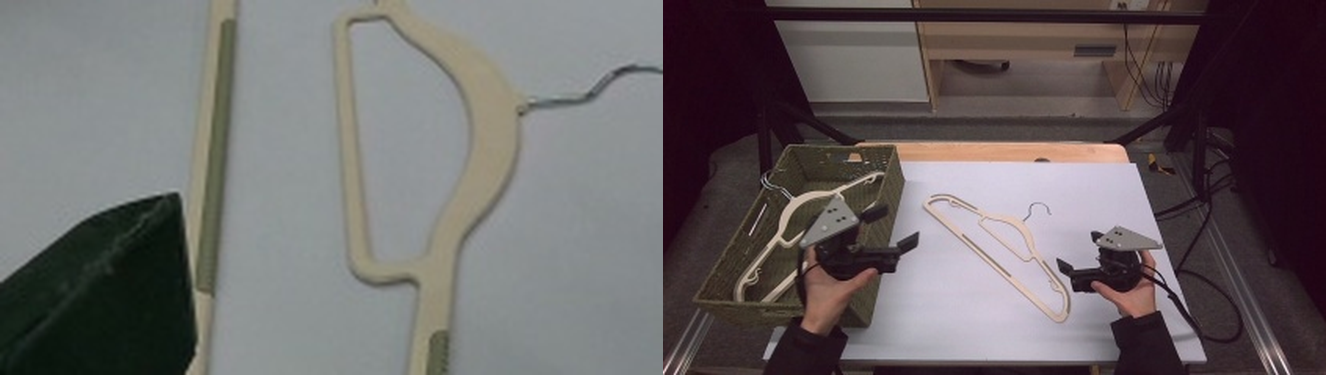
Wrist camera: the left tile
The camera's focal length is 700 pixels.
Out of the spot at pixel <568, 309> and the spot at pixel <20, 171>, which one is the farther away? the spot at pixel <20, 171>
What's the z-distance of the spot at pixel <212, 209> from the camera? ~0.258 meters
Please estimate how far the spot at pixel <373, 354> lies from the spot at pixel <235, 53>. ~0.166 meters
